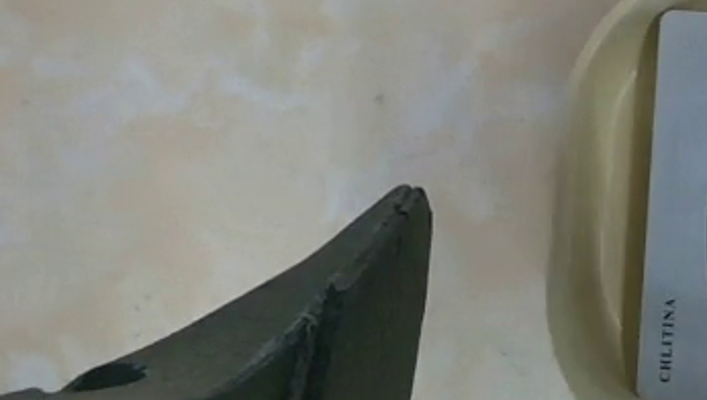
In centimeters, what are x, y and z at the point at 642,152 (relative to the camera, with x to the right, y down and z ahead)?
(6.4, -1.0, 18.8)

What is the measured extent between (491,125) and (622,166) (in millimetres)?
32

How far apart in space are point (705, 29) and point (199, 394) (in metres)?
0.14

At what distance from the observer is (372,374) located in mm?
106

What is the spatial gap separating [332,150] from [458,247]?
1.50 inches

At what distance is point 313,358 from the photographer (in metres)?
0.09

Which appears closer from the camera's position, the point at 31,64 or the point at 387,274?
the point at 387,274

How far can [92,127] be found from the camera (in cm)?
23.4

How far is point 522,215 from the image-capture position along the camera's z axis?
0.20 metres

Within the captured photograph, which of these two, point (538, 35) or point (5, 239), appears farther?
point (5, 239)

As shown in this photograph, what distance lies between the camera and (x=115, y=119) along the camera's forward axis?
9.14 inches

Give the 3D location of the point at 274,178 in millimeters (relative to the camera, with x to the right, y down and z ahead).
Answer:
(-17, -6, 221)

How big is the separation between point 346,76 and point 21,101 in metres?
0.08

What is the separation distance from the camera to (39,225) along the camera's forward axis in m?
0.24

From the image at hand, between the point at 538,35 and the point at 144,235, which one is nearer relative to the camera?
the point at 538,35

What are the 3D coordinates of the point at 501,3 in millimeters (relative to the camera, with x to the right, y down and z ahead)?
(35, -46, 203)

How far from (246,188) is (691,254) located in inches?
4.17

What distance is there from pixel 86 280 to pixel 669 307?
0.457 ft

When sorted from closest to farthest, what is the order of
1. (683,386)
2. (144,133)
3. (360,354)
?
1. (360,354)
2. (683,386)
3. (144,133)

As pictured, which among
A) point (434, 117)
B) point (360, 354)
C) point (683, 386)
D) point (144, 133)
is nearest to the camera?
point (360, 354)

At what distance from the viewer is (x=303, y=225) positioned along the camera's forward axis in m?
0.22

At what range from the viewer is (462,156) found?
20.8 centimetres

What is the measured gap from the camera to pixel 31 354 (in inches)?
9.50
